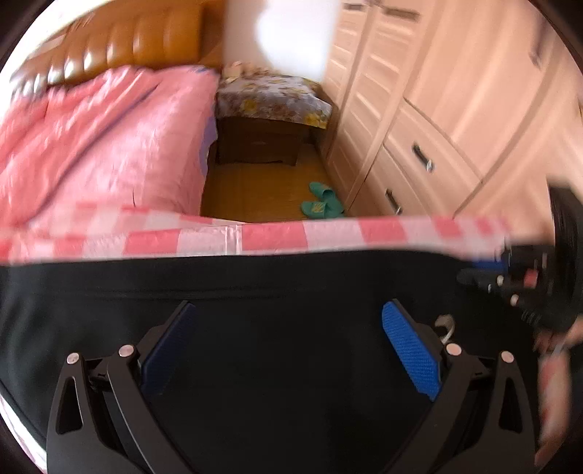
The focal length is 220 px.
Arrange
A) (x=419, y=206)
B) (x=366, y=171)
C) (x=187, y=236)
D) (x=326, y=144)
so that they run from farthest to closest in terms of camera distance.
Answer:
1. (x=326, y=144)
2. (x=366, y=171)
3. (x=419, y=206)
4. (x=187, y=236)

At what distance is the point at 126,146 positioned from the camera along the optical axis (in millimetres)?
396

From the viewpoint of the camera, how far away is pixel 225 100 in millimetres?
832

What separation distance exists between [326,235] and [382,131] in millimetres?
704

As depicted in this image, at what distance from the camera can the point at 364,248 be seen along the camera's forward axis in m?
0.20

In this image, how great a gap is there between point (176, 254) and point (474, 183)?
589 mm

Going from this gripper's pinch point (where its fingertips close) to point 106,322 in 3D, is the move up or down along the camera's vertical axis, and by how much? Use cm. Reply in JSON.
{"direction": "down", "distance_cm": 3.2}

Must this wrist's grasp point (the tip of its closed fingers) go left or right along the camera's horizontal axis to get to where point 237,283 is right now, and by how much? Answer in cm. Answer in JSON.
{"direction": "left", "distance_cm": 4.0}

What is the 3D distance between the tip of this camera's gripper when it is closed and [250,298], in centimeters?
4.2

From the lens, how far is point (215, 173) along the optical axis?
1.09 m

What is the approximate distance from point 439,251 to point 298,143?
1040 millimetres

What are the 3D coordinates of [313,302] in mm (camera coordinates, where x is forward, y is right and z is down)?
(164, 17, 47)

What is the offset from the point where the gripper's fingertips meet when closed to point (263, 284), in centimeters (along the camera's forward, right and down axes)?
(3.6, -2.1, -0.2)

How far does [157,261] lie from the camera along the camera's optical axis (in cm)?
16.0

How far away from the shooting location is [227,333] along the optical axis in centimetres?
14.6

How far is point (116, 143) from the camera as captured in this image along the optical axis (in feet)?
1.31

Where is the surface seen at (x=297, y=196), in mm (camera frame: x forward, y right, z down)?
(1107, 31, -218)

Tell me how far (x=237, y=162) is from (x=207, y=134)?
0.47 meters

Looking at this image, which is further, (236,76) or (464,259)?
(236,76)

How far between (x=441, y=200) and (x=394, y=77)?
45.5 centimetres

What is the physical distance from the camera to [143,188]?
35.0cm

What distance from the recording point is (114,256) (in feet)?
0.51

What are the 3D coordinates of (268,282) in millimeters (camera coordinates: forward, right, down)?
(167, -17, 31)

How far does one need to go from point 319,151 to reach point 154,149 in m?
1.07

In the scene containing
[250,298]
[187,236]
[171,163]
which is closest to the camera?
[250,298]

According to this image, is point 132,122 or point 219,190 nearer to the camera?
point 132,122

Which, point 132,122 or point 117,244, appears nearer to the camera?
point 117,244
